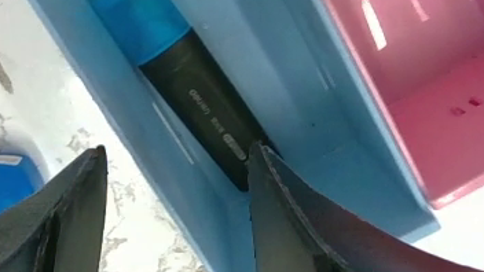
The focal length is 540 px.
Is the gap between the fingertips and the blue cap located at [136, 10] smaller than 4 inches?
Answer:
Yes
